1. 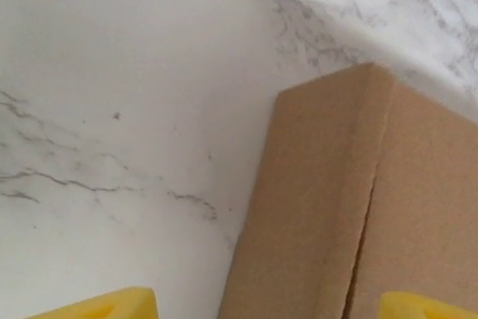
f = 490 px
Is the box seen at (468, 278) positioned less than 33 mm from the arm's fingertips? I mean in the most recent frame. nope
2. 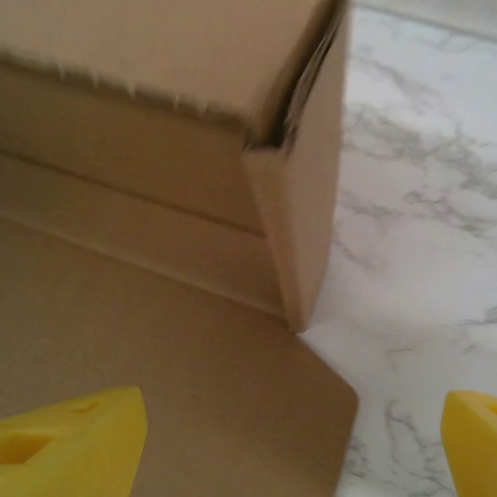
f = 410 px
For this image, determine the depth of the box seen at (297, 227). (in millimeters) 115 mm or so.
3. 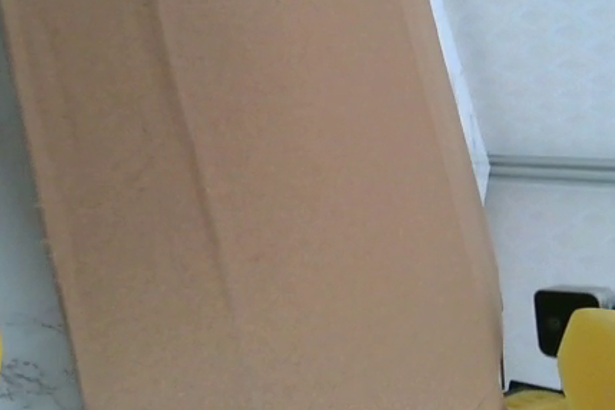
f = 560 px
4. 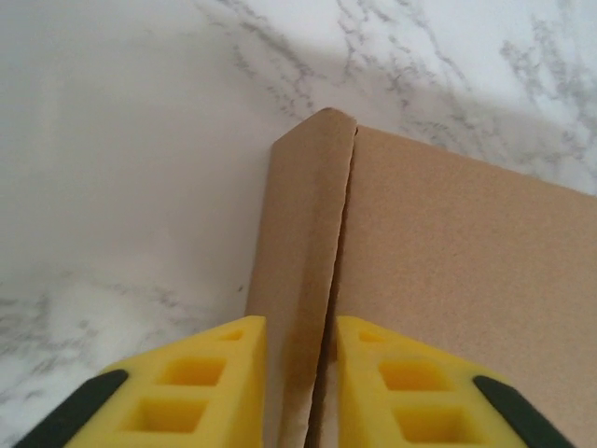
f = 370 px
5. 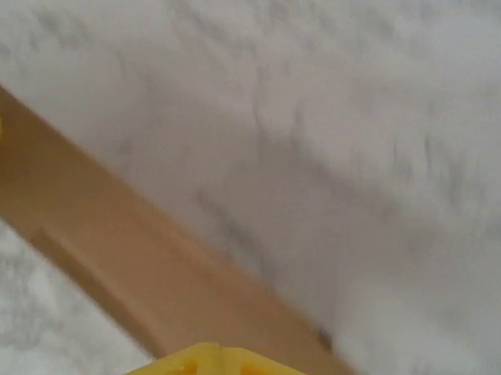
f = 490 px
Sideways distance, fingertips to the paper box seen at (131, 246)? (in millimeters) 39 mm to the left to line up with the paper box seen at (131, 246).
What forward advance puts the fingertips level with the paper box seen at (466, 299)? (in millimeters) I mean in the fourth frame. Something like 25 mm.
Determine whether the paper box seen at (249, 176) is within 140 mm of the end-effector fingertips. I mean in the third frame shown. yep
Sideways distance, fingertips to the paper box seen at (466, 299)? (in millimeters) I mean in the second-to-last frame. Should be 55 mm to the right.
